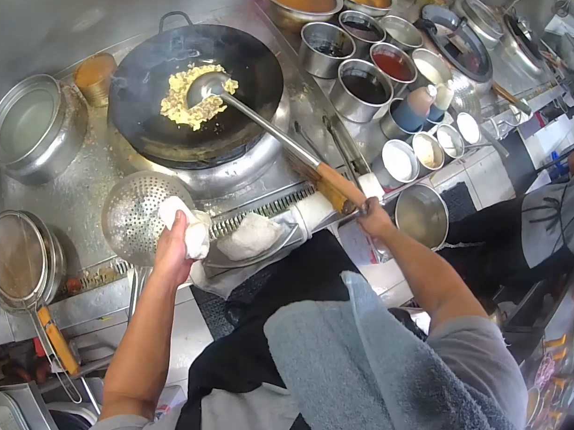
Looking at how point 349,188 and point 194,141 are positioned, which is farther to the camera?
point 194,141

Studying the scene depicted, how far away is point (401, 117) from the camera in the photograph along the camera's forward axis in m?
0.772

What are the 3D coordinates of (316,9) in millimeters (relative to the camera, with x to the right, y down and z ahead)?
(175, -907, 1034)

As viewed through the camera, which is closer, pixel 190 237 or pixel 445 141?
pixel 190 237

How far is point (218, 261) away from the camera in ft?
2.237

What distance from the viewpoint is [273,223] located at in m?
0.684

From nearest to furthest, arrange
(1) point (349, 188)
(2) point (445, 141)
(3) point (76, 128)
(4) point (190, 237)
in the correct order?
(4) point (190, 237)
(1) point (349, 188)
(3) point (76, 128)
(2) point (445, 141)

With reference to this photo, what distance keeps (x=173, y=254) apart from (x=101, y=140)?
0.591 meters

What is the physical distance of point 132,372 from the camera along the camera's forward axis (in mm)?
342

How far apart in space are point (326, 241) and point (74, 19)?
4.068 feet

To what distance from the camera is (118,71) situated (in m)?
0.564

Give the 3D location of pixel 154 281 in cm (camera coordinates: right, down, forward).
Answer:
(-20.6, 10.8, 41.0)

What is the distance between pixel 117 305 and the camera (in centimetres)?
61.6

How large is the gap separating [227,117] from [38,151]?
590 mm

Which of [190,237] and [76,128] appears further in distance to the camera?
[76,128]

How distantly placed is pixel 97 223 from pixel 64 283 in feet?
0.731

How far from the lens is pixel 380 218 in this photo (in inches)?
23.82

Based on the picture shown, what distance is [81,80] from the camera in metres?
0.677

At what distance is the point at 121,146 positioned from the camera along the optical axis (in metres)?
0.660

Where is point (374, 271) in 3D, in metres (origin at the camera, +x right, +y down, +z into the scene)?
(0.502, 0.316, 1.557)

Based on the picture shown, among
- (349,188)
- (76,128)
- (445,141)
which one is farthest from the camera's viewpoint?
(445,141)

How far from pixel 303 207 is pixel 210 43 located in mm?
549

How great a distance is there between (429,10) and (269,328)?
1564 millimetres
